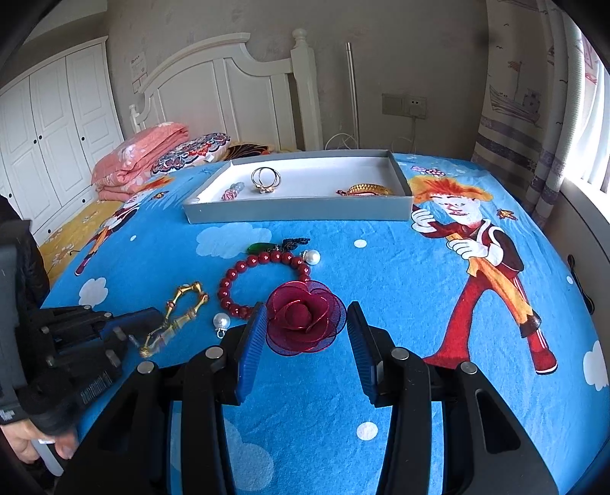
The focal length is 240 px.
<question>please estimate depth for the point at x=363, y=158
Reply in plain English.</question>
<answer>Estimated at 36.5 centimetres.</answer>
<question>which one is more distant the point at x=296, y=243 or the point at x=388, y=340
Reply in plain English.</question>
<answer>That would be the point at x=296, y=243.</answer>
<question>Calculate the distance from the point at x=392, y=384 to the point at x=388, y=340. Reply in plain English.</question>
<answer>1.9 centimetres or so.</answer>
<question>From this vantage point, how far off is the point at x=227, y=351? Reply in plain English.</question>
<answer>Looks like 7.5 centimetres.</answer>
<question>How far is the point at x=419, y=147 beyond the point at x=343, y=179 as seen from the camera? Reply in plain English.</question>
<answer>45.6 centimetres behind.</answer>
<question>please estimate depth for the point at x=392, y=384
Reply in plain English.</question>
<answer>About 6.3 centimetres.</answer>
